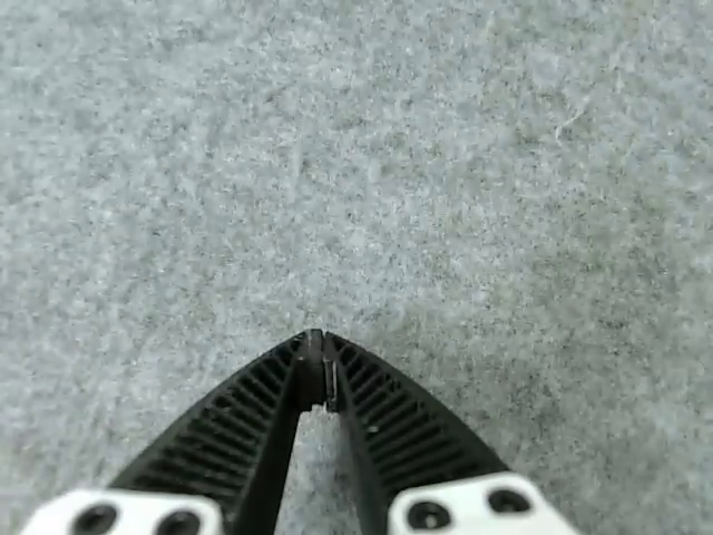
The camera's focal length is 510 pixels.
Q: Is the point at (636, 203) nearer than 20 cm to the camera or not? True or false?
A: true
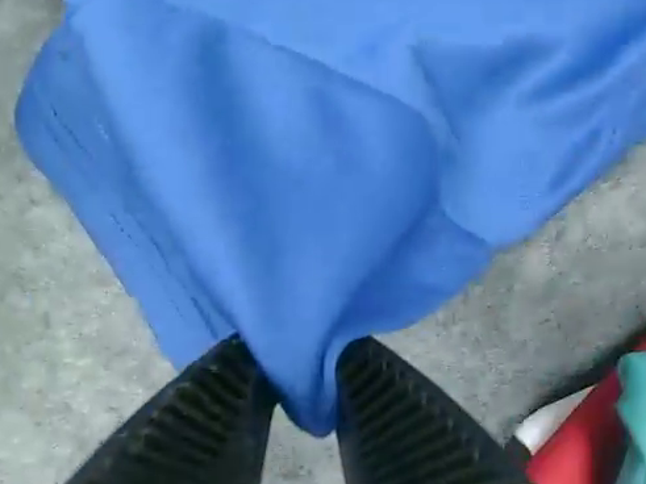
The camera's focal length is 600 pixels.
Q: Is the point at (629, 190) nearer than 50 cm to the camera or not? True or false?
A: true
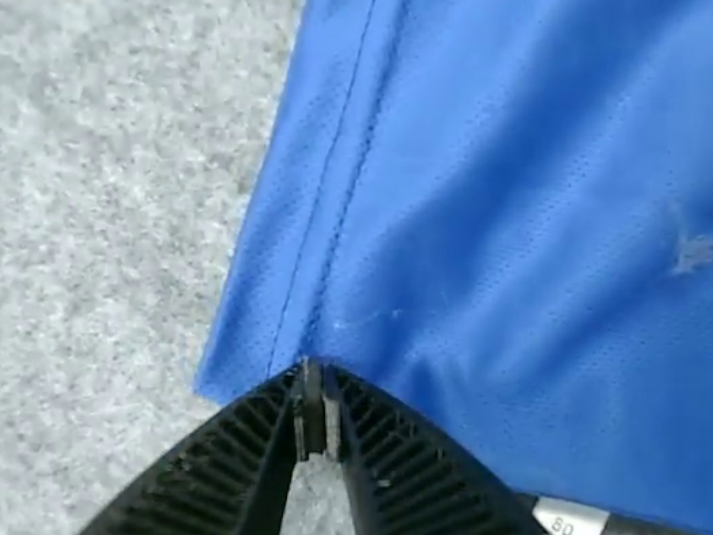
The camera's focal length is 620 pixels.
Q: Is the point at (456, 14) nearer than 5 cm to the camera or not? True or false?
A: false
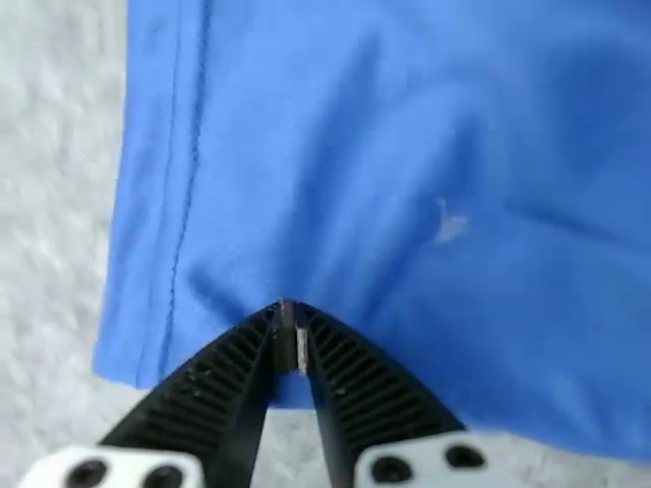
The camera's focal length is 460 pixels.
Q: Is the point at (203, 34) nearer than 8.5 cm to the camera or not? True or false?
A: false
